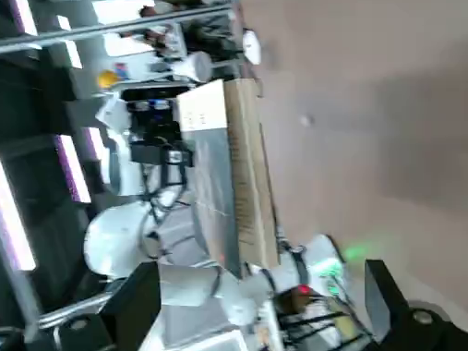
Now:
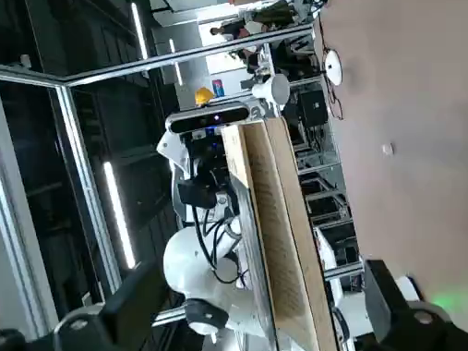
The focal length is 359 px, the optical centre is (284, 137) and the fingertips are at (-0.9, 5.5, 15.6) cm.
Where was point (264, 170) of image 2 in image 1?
[233, 119]
